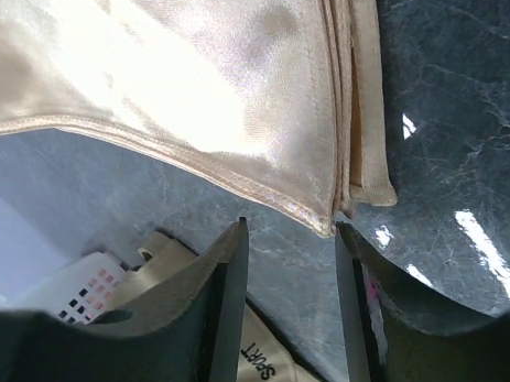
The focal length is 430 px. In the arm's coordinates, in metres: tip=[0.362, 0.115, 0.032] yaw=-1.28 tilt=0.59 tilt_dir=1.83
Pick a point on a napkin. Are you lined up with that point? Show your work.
Napkin: pixel (147, 36)
Going straight down, the gripper lands at: (306, 211)
Gap right in the image ≈ -0.072 m
Gap up in the image ≈ 0.043 m
Image right, in the arm's axes = (cos(yaw), sin(yaw)) = (cos(-1.28), sin(-1.28)) = (0.287, -0.958)
Image up, in the arm's axes = (-sin(yaw), cos(yaw)) = (0.958, 0.287)
Move = gap right × image right + gap up × image up = -0.072 × (0.287, -0.958) + 0.043 × (0.958, 0.287) = (0.021, 0.081) m
New position = tip + move = (0.362, 0.115) + (0.021, 0.081) = (0.383, 0.196) m
Length of the move = √(0.021² + 0.081²) = 0.084 m
Lined up (within 0.02 m)? 0.084 ≥ 0.02, so no
